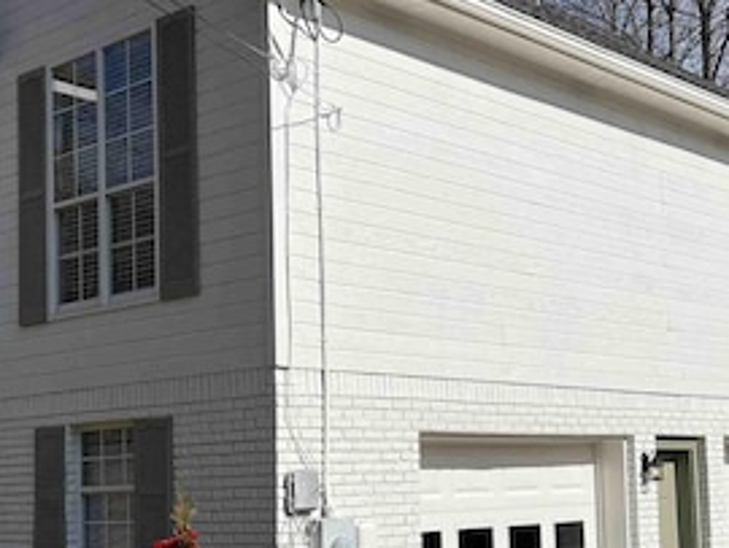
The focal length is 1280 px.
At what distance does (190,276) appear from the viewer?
29.9ft

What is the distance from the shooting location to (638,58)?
13.2m

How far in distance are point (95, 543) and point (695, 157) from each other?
7357mm

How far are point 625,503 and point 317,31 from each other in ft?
17.0

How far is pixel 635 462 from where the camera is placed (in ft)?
38.1

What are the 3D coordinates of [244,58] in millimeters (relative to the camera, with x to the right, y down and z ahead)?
(-830, -1479, 8920)

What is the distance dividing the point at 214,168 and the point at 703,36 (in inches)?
817

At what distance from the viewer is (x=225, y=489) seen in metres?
8.65

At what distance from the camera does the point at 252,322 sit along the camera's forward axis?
28.3 feet

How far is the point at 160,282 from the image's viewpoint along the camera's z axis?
30.6 feet

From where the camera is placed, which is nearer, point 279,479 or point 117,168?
point 279,479

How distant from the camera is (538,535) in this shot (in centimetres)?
1097

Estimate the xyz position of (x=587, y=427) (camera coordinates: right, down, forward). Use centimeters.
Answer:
(196, 136, 1119)

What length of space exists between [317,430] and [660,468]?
15.9 feet

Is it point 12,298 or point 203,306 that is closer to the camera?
point 203,306

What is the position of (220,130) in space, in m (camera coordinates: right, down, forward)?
(-1.02, -1.00, 9.08)

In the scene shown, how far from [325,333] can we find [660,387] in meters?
4.68

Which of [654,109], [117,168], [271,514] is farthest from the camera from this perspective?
[654,109]

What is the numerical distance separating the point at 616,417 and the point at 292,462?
4.15 meters

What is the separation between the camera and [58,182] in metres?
10.4

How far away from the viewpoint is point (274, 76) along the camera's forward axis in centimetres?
874

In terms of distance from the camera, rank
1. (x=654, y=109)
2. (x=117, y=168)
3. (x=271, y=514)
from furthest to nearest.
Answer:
(x=654, y=109) → (x=117, y=168) → (x=271, y=514)

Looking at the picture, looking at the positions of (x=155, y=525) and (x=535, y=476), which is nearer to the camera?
(x=155, y=525)
